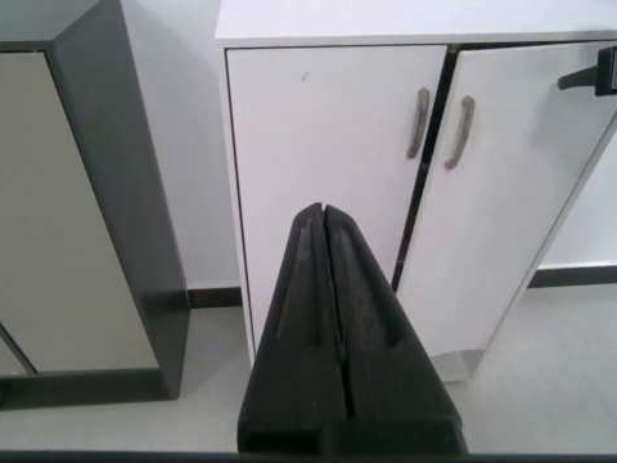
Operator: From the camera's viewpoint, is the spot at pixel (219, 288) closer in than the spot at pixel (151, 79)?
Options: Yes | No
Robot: No
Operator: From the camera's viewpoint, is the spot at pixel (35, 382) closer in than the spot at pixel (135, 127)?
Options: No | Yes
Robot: No
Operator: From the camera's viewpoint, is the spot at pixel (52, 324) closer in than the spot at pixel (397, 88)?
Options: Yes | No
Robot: No
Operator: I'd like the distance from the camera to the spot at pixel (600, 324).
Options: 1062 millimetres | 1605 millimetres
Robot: 1062 millimetres
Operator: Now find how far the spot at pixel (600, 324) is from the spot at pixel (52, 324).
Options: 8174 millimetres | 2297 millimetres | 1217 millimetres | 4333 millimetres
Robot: 1217 millimetres
